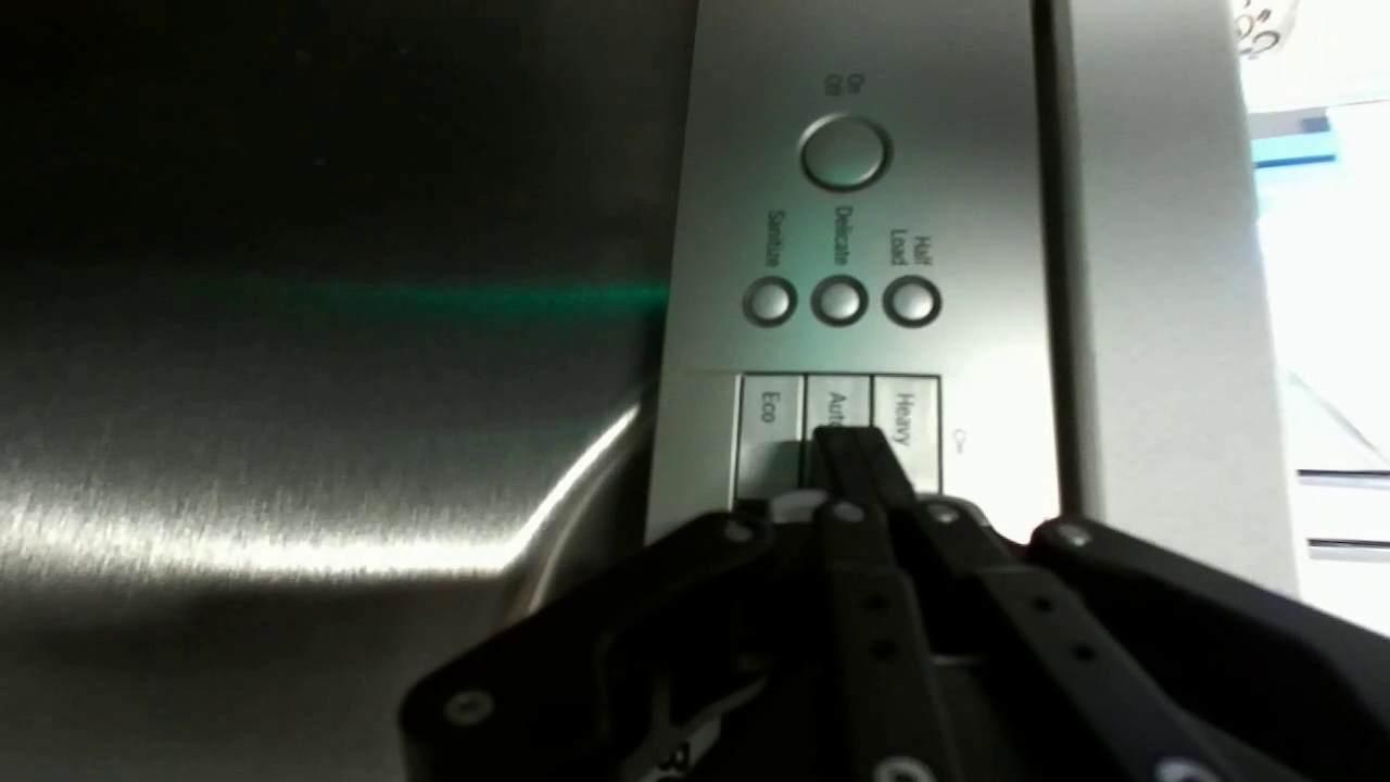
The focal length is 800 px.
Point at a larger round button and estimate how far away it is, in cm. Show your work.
Location: (842, 150)
Edge pixels: (803, 154), (886, 154)
Span in pixels = 886 - 803 = 83 px
True span ≈ 2.1 cm
Depth = focal length · true span / span in pixels = 800 · 2.1 / 83 = 20.2 cm
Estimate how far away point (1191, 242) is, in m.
0.19
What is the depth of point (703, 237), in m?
0.20
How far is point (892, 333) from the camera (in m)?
0.19
